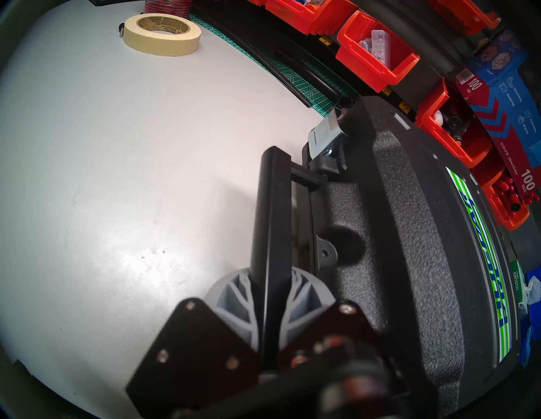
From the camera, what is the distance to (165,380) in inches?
1.82

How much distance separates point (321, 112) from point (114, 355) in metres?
0.386

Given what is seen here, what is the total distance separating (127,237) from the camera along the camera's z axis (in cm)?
13.2

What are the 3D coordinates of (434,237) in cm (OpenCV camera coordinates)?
(8.5, 1.4, 9.6)

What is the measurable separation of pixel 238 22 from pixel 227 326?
550 millimetres

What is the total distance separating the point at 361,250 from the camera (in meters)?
0.112

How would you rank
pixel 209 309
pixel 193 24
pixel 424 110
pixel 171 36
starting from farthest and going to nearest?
pixel 193 24
pixel 424 110
pixel 171 36
pixel 209 309

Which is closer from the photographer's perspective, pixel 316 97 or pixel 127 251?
pixel 127 251

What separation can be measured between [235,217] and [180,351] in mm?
124

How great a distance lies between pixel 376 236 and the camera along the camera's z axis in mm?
110

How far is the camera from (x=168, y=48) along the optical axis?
235 millimetres

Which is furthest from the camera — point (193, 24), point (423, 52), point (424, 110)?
point (423, 52)

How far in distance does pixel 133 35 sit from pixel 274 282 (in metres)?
0.341

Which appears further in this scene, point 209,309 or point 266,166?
point 266,166

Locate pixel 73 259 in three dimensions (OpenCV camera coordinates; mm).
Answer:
(-127, 32, 110)

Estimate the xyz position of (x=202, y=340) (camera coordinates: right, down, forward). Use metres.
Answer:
(-0.022, 0.042, 0.061)

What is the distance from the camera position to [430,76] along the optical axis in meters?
0.314

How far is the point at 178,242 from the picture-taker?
0.145 metres

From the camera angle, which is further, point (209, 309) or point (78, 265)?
point (78, 265)

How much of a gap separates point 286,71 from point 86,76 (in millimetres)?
321

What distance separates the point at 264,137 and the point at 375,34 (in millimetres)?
224

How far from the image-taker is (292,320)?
7.6 cm

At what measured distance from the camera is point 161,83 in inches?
8.42
